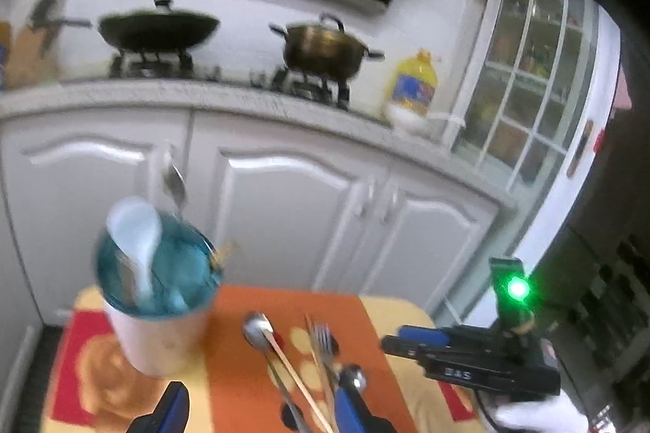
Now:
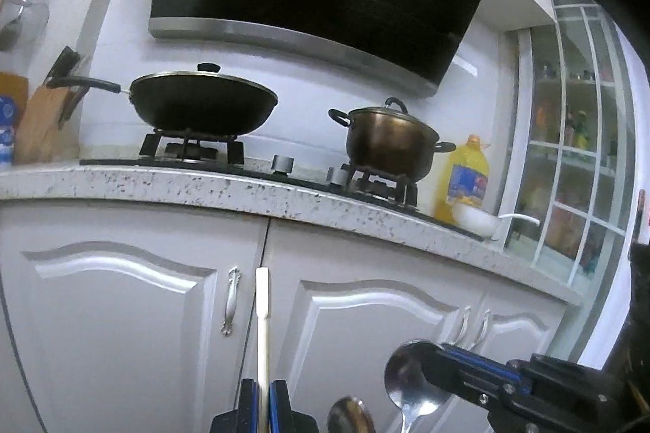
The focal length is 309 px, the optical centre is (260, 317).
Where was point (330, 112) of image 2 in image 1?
[271, 29]
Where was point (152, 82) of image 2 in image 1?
[114, 19]
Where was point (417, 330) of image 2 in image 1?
[320, 191]
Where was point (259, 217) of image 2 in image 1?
[184, 107]
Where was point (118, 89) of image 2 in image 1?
[88, 24]
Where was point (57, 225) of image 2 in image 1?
[46, 127]
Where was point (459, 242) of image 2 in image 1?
[354, 124]
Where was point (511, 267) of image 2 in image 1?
[415, 151]
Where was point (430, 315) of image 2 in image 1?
[332, 180]
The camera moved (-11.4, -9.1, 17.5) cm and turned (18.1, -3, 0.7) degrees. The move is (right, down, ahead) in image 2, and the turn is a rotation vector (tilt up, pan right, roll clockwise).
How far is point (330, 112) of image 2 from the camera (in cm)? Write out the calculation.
In image 1: (271, 29)
Lens distortion: too large to triangulate
Depth ≈ 61.3 cm
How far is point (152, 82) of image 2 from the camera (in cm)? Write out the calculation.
In image 1: (114, 19)
Lens distortion: too large to triangulate
Depth ≈ 41.4 cm
